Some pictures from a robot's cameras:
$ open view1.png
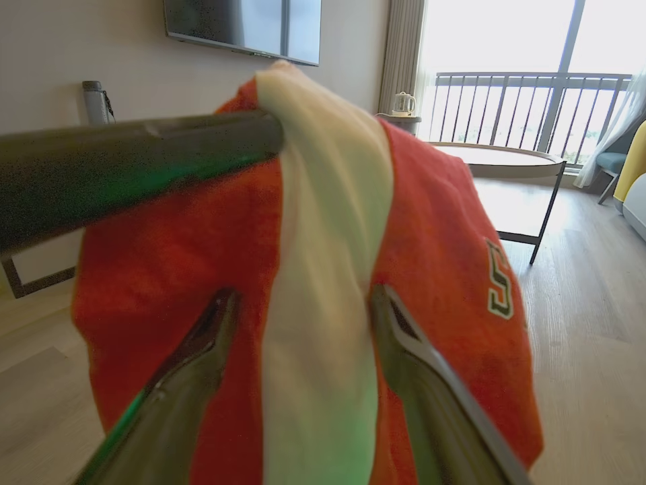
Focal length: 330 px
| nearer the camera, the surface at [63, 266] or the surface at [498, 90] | The surface at [63, 266] |
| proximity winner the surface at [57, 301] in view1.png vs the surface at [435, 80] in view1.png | The surface at [57, 301] in view1.png |
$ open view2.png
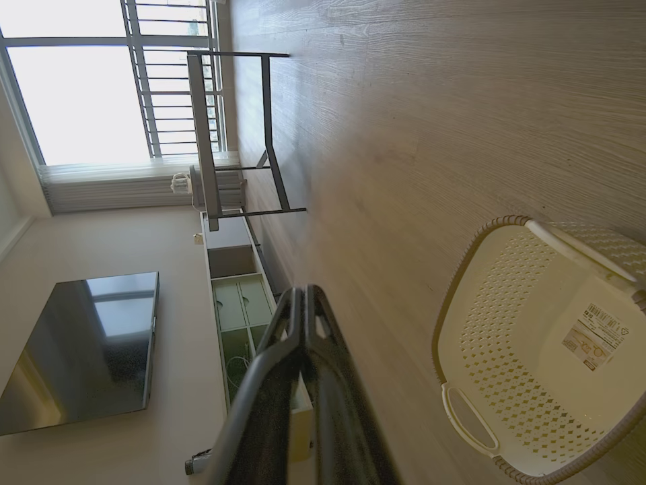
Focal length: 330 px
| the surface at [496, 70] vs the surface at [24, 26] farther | The surface at [24, 26] |
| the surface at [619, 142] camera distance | 0.39 m |
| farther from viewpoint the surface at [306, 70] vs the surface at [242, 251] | The surface at [242, 251] |
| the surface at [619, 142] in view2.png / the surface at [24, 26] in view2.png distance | 3.93 m |
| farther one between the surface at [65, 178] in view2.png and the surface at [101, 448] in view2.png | The surface at [65, 178] in view2.png |
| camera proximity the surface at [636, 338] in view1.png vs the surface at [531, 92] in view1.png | The surface at [636, 338] in view1.png |
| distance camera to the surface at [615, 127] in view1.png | 2.61 m |
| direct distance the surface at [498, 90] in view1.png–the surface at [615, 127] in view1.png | 0.93 m |
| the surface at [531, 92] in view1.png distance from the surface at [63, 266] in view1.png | 3.54 m |
